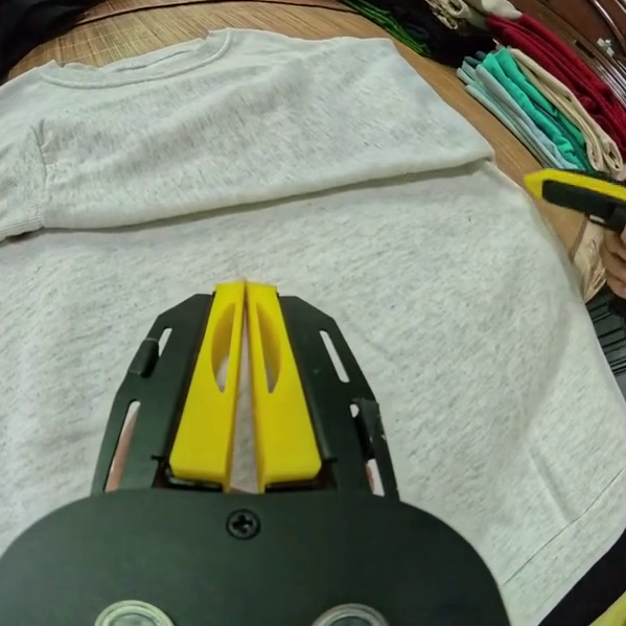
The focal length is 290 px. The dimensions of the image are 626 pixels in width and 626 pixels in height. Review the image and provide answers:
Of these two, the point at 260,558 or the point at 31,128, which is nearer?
the point at 260,558

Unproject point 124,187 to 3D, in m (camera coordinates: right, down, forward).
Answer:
(-0.147, -0.102, 0.189)

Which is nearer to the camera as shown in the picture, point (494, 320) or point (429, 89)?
point (494, 320)

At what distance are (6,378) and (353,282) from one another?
26.4 cm

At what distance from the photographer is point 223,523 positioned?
0.047 meters

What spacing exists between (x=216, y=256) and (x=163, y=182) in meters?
0.082

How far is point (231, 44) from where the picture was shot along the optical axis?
0.324 metres

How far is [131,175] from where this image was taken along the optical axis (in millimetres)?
195

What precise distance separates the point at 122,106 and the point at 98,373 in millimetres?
297

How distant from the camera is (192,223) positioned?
0.203 meters

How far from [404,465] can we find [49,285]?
282mm

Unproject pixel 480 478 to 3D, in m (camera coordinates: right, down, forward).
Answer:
(0.143, 0.132, 0.205)

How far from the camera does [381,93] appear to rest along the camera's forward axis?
0.340 metres

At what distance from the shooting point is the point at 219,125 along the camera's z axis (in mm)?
241

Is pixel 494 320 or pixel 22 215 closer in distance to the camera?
pixel 22 215

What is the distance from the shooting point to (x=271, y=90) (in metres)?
0.289

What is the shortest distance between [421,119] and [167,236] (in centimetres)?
35.4

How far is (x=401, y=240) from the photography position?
259mm

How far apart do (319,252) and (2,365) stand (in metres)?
0.252

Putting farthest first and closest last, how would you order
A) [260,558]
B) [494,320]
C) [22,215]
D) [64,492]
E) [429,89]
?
[429,89], [494,320], [22,215], [64,492], [260,558]

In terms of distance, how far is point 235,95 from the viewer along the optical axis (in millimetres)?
266

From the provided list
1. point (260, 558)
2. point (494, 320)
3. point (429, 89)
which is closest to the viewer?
point (260, 558)

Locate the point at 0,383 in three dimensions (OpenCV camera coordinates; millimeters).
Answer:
(-204, 53, 119)
